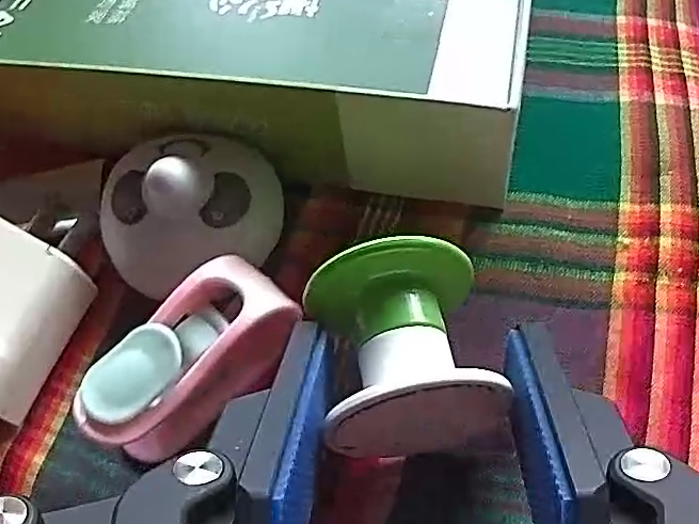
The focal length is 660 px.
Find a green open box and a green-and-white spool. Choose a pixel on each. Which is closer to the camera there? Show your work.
Green open box: at (225, 6), depth: about 21.3 cm
Green-and-white spool: at (407, 348), depth: about 10.8 cm
Compare the depths: 10.8 < 21.3
Answer: green-and-white spool
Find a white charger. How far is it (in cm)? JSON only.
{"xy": [1, 327], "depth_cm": 12.0}
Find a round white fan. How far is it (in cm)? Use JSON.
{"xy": [193, 209], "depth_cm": 13.9}
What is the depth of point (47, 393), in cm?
13.1
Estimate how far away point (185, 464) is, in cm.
7.7
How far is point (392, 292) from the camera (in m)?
0.116
